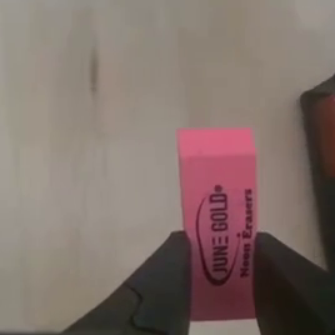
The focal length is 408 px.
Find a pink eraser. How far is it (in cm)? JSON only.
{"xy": [215, 219], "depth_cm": 10.2}
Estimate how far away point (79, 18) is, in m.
0.217
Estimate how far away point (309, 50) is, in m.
0.274
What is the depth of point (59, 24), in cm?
21.2
